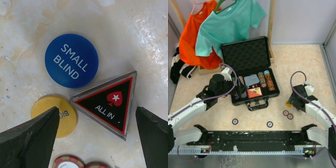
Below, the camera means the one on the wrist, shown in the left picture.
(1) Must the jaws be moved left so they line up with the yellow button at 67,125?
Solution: Yes
